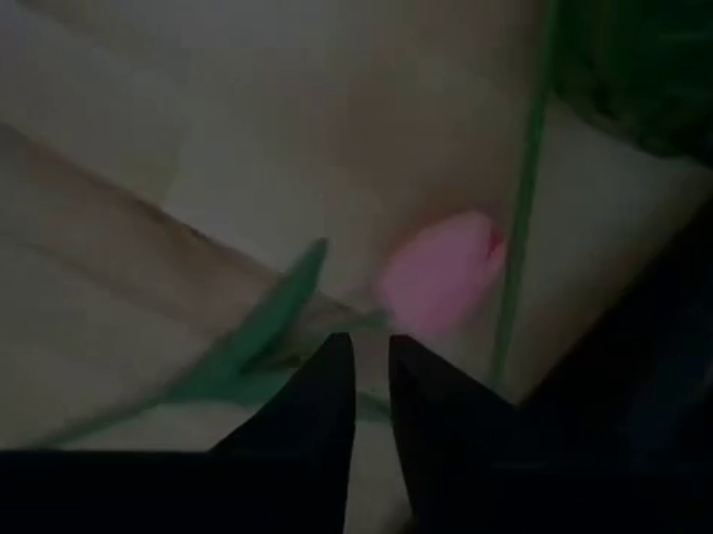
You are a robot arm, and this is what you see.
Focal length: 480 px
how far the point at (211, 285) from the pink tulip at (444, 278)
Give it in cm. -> 9.2 cm
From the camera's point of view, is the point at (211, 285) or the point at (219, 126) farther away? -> The point at (211, 285)
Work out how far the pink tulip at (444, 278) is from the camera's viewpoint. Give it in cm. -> 17.1 cm
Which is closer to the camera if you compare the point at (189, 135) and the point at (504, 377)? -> The point at (189, 135)
